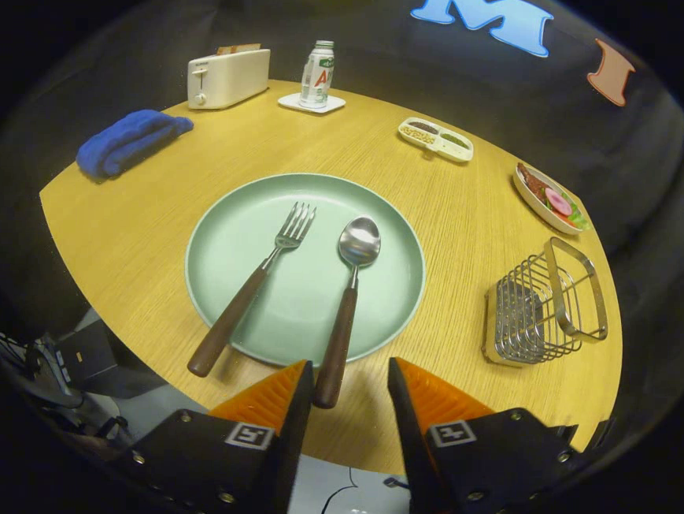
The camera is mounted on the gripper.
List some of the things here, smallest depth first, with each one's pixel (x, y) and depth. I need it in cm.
light green plate: [291, 319]; 19.7 cm
spoon with brown handle: [359, 244]; 23.5 cm
fork with brown handle: [297, 225]; 25.1 cm
white divided dish: [434, 143]; 42.8 cm

